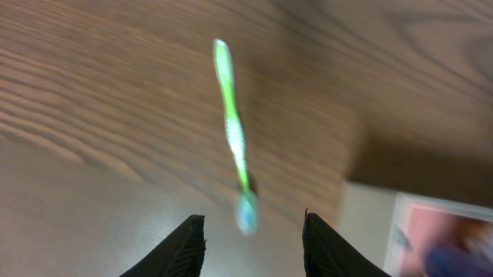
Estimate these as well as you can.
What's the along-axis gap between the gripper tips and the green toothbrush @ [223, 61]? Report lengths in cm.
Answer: Roughly 19.1 centimeters.
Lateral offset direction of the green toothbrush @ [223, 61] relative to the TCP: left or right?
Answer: For the green toothbrush @ [223, 61], it's left.
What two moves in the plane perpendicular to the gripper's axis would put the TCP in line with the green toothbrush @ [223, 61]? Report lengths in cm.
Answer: Move 2.5 centimeters to the left and 3.1 centimeters up.
